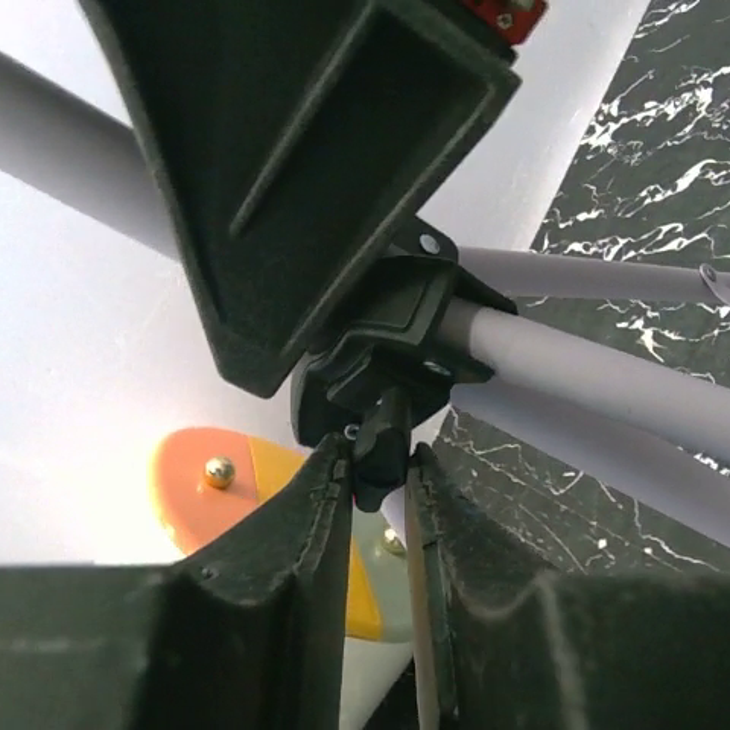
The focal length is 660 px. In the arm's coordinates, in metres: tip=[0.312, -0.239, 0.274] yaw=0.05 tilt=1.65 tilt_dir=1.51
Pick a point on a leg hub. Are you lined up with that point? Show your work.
Leg hub: pixel (380, 342)
Going straight down, the gripper lands at: (379, 449)
Gap right in the picture ≈ 0.027 m
Gap up in the picture ≈ -0.001 m
Picture right, in the arm's axes = (cos(yaw), sin(yaw)) = (cos(0.05), sin(0.05)) = (0.999, 0.050)
Picture up, in the arm's axes = (-sin(yaw), cos(yaw)) = (-0.050, 0.999)
Move = gap right * picture right + gap up * picture up = 0.027 * (0.999, 0.050) + (-0.001) * (-0.050, 0.999) = (0.027, 0.000) m
Target = tip + move = (0.312, -0.239) + (0.027, 0.000) = (0.339, -0.239) m
Length of the move = sqrt(0.027^2 + 0.000^2) = 0.027 m
Lined up (within 0.02 m)? 0.027 >= 0.02, so no
